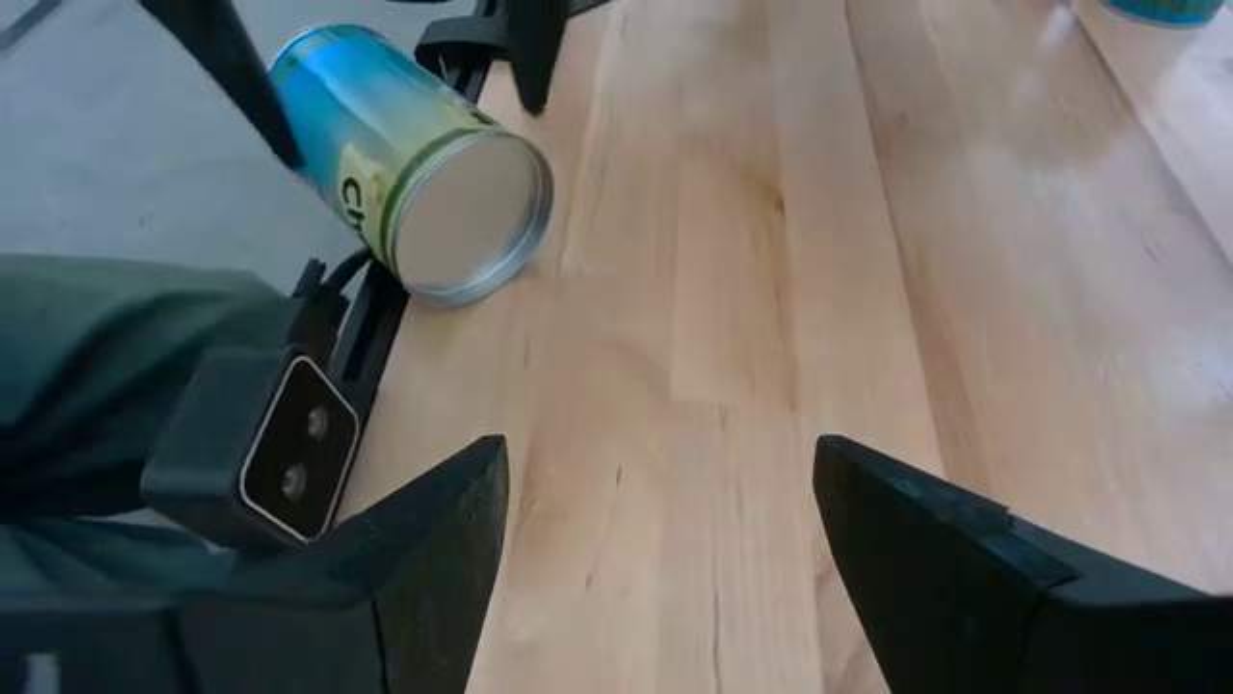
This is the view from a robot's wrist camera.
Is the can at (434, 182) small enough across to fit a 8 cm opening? Yes
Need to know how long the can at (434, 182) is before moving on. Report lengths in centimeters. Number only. 11.7
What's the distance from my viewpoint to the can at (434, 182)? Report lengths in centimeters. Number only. 20.0
